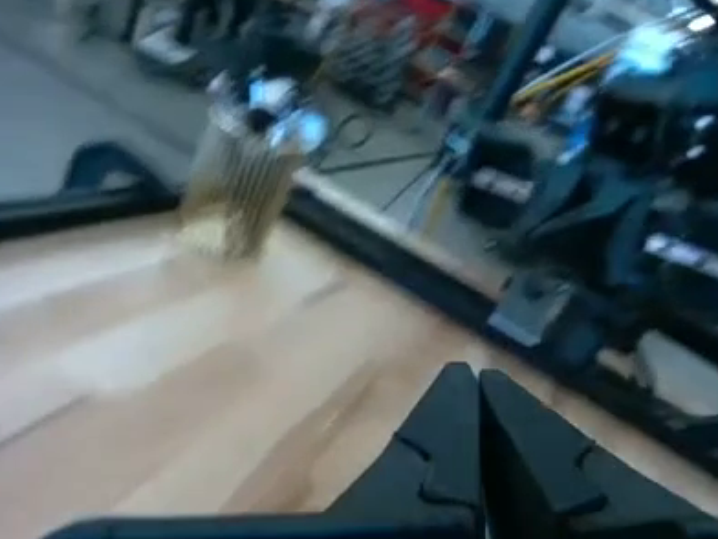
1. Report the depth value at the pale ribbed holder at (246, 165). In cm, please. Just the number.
45.9
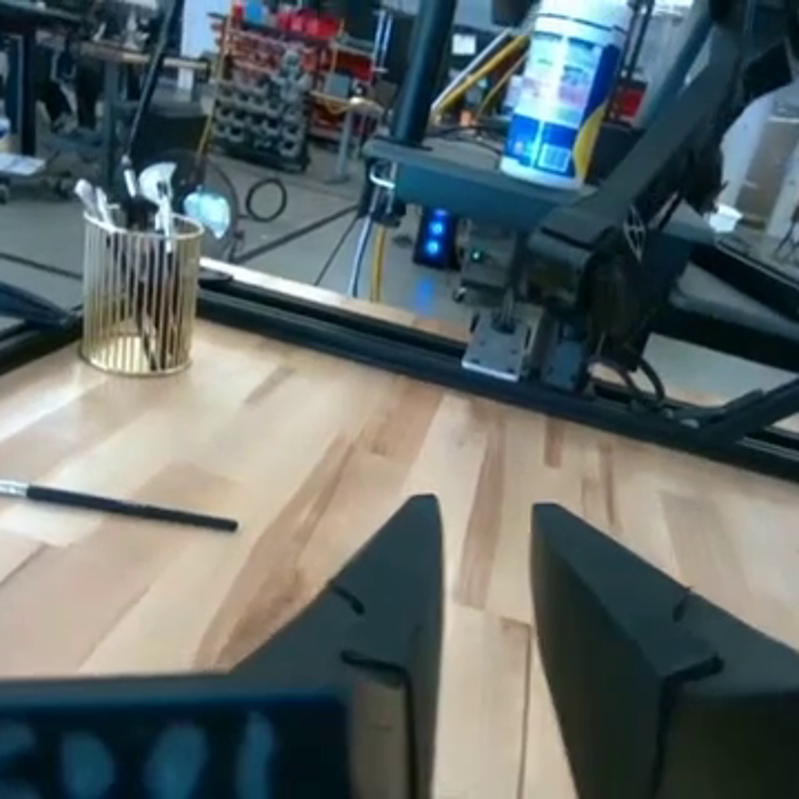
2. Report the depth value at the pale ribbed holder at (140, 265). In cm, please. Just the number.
48.7
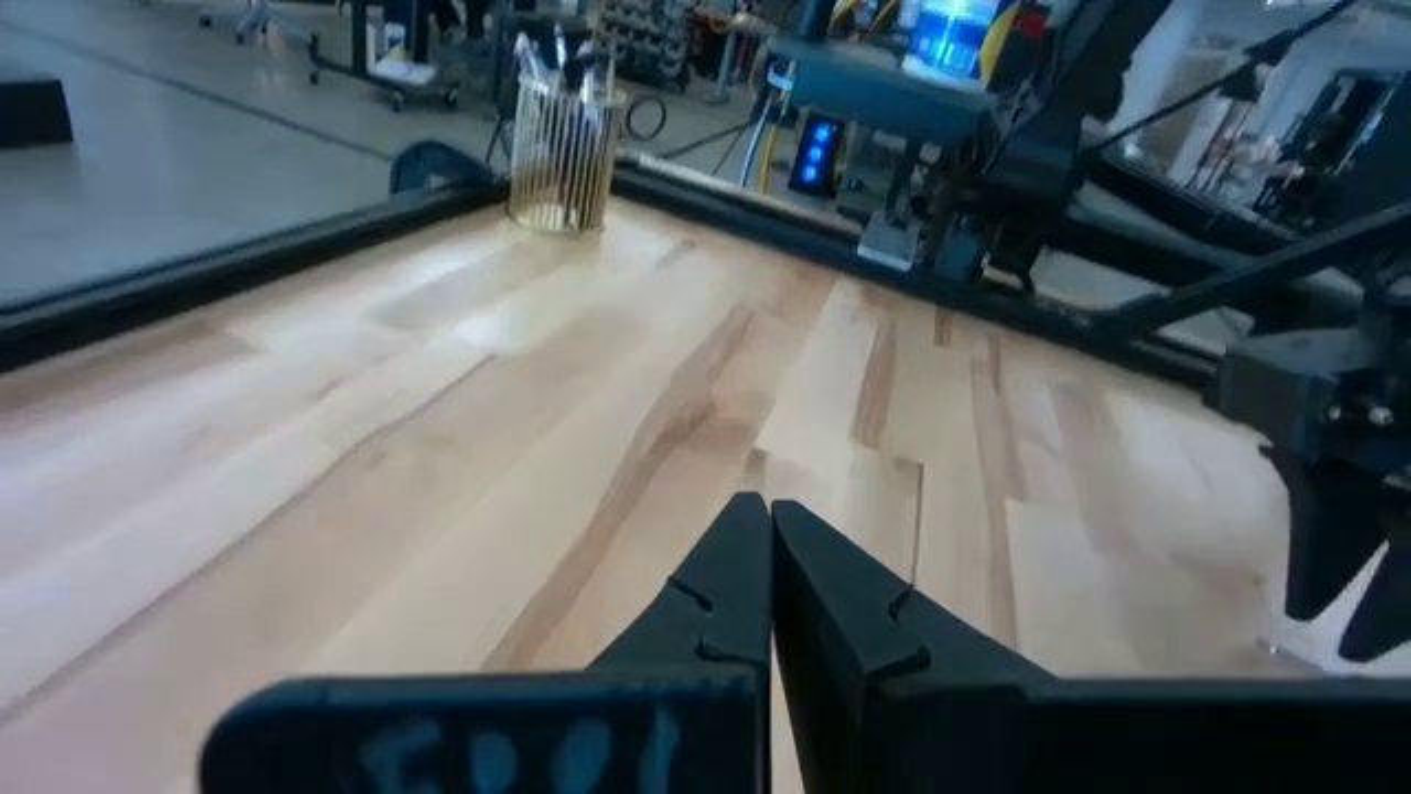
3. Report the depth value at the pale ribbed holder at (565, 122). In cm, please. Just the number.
51.5
